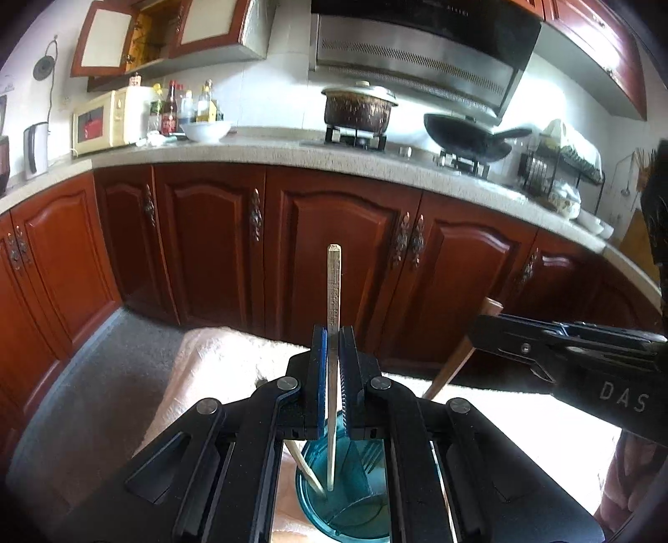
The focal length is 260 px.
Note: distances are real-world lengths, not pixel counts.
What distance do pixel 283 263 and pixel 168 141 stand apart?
627 mm

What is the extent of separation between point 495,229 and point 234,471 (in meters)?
0.750

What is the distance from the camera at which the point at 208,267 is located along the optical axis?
0.778m

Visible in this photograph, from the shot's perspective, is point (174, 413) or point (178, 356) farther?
point (178, 356)

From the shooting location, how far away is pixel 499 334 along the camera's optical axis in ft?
0.333

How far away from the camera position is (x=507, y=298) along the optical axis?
27.39 inches

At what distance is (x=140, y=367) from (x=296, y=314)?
28.47 inches

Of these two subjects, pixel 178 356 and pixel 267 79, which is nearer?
pixel 178 356

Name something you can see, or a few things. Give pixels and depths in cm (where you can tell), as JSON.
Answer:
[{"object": "pot", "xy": [359, 109], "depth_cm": 63.5}, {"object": "microwave", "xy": [111, 121]}, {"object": "fork", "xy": [373, 453], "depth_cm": 19.1}, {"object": "pale wooden chopstick", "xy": [333, 288], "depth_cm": 11.0}, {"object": "teal translucent cup", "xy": [347, 501]}, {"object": "grey counter", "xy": [292, 155], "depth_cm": 55.9}]

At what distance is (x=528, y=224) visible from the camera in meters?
0.565

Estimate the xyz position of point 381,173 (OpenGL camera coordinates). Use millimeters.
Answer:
(119, 232, -557)

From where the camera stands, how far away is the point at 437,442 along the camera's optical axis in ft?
0.203

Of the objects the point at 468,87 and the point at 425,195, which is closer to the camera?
the point at 425,195

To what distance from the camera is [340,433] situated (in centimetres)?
18.2

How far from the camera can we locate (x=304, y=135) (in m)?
1.014

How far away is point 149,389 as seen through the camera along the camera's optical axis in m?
0.735

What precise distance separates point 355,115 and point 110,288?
123.8cm

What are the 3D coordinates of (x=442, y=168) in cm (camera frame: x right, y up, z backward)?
(30.8, 28.6, -61.7)
